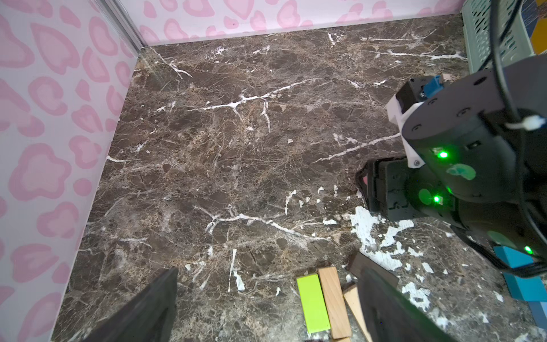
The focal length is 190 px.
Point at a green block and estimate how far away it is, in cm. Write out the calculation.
Position in the image: (316, 316)
Opposite edges: (302, 306), (324, 301)
Size in the image = √((324 - 302)² + (306 - 301)²) = 23 px
Actual size ≈ 3.0 cm
Depth = focal length · actual size / size in the image = 190 · 3.0 / 23 = 24.8 cm
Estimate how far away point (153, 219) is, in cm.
33.1
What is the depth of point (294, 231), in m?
0.30
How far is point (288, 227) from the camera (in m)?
0.31
